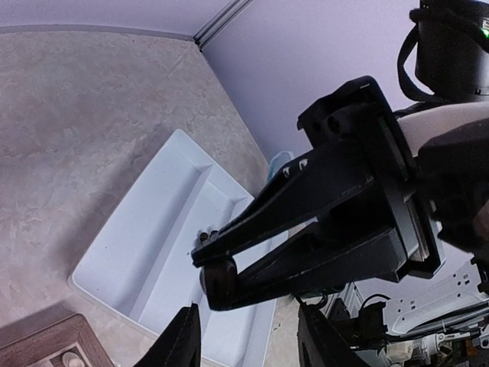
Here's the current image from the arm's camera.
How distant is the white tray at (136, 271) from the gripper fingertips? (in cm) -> 23.2 centimetres, roughly.
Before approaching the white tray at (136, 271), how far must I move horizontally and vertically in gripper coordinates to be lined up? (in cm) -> It's 12.6 centimetres left and 12.7 centimetres down in the gripper's frame.
